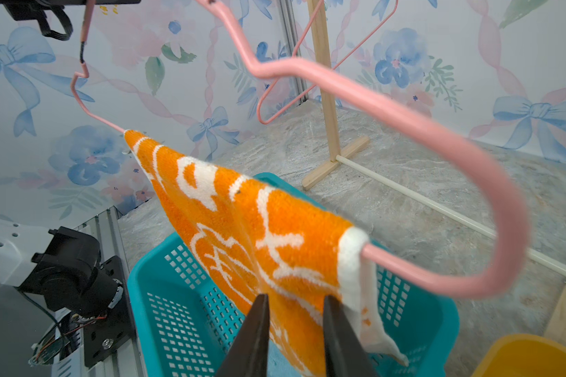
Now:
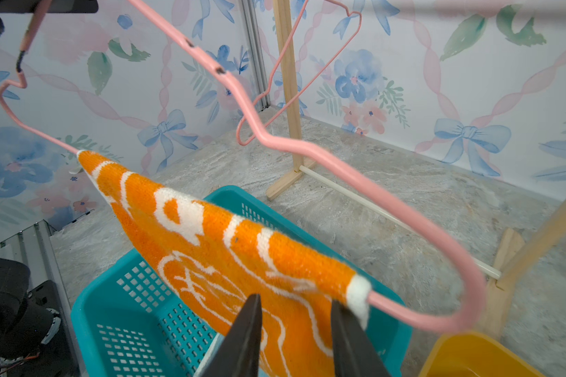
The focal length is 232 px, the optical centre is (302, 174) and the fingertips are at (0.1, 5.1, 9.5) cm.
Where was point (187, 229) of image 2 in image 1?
[203, 191]
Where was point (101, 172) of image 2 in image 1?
[139, 146]
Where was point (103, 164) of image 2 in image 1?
[142, 139]
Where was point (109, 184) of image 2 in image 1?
[146, 157]
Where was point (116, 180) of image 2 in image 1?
[150, 152]
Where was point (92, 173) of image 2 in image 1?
[134, 148]
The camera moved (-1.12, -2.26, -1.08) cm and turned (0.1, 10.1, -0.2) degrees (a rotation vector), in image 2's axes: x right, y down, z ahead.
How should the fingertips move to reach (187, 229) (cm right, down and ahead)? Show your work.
Match in image 1: (203, 191)
Lens distortion: small
With the camera's turn undone = (203, 191) rotated by (-0.1, -10.1, 0.2) degrees = (150, 193)
Disparity in x = 150 − 187 = -37 px
Pixels from centre = 150 − 302 = -152 px
Depth = (focal length × move right − pixels from centre × move ahead) ÷ disparity = (232 × (-1.12) − (-152) × (-1.08)) ÷ (-37) = (-259.84 − 164.16) ÷ (-37) = -424 ÷ (-37) = 11.5 cm
Right of the camera ≈ -5.7 cm
Down from the camera ≈ 2.5 cm
From the fingertips = (right, down, depth) − fingertips = (-5.7, 2.5, 11.5) − (0.1, 5.1, 9.5) = (-5.8, -2.6, 2.0) cm
Between the fingers? no
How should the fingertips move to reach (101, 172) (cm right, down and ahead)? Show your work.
Match in image 1: (139, 146)
Lens distortion: small
With the camera's turn undone = (139, 146) rotated by (-0.1, -10.1, 0.2) degrees = (69, 141)
Disparity in x = 69 − 101 = -32 px
Pixels from centre = 69 − 302 = -233 px
Depth = (focal length × move right − pixels from centre × move ahead) ÷ disparity = (232 × (-1.12) − (-233) × (-1.08)) ÷ (-32) = (-259.84 − 251.64) ÷ (-32) = -511.48 ÷ (-32) = 16.0 cm
Right of the camera = (x − centre x) × depth ÷ focal length = (101 − 302) × 16.0 ÷ 232 = -13.9 cm
Down from the camera = (y − centre y) × depth ÷ focal length = (172 − 174) × 16.0 ÷ 232 = -0.1 cm
From the fingertips = (right, down, depth) − fingertips = (-13.9, -0.1, 16.0) − (0.1, 5.1, 9.5) = (-14.0, -5.2, 6.5) cm
Between the fingers? no
